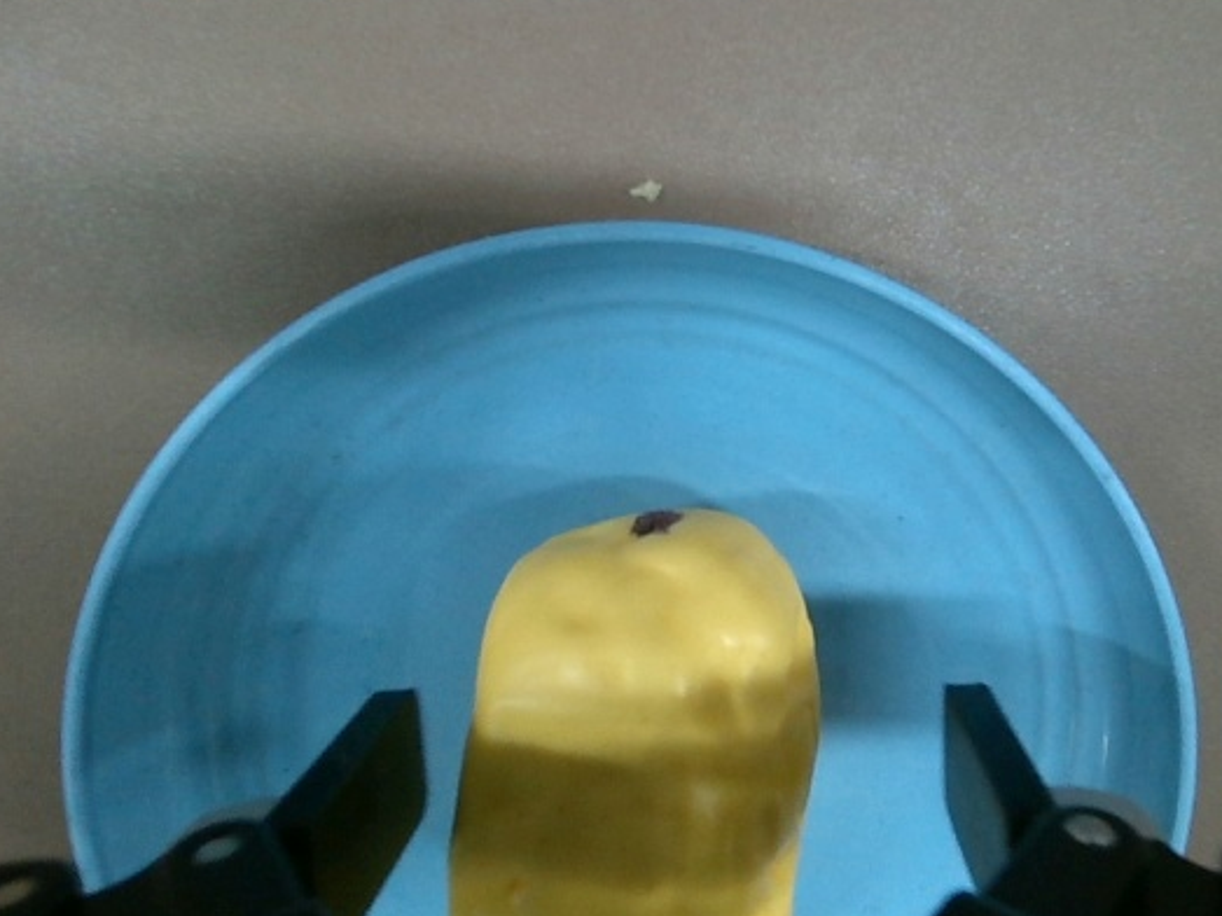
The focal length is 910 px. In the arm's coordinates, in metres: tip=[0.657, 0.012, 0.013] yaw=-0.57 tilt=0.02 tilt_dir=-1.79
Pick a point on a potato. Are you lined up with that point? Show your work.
Potato: pixel (641, 727)
Spot straight below the gripper: (684, 709)
Offset right in the image ≈ -0.004 m
Offset up in the image ≈ 0.017 m
Image right, in the arm's axes = (cos(yaw), sin(yaw)) = (cos(-0.57), sin(-0.57)) = (0.842, -0.540)
Image up, in the arm's axes = (-sin(yaw), cos(yaw)) = (0.540, 0.842)
Move = offset right · image right + offset up · image up = -0.004 · (0.842, -0.540) + 0.017 · (0.540, 0.842) = (0.006, 0.016) m
New position = tip + move = (0.657, 0.012) + (0.006, 0.016) = (0.663, 0.028) m
Length of the move = √(0.006² + 0.016²) = 0.017 m
Lined up (within 0.02 m)? 0.017 < 0.02, so yes
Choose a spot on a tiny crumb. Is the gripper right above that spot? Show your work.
Tiny crumb: pixel (648, 190)
Spot straight below the gripper: (684, 709)
Offset right in the image ≈ -0.005 m
Offset up in the image ≈ 0.093 m
Image right, in the arm's axes = (cos(yaw), sin(yaw)) = (cos(-0.57), sin(-0.57)) = (0.842, -0.540)
Image up, in the arm's axes = (-sin(yaw), cos(yaw)) = (0.540, 0.842)
Move = offset right · image right + offset up · image up = -0.005 · (0.842, -0.540) + 0.093 · (0.540, 0.842) = (0.046, 0.081) m
New position = tip + move = (0.657, 0.012) + (0.046, 0.081) = (0.703, 0.093) m
Length of the move = √(0.046² + 0.081²) = 0.093 m
Lined up (within 0.02 m)? 0.093 ≥ 0.02, so no
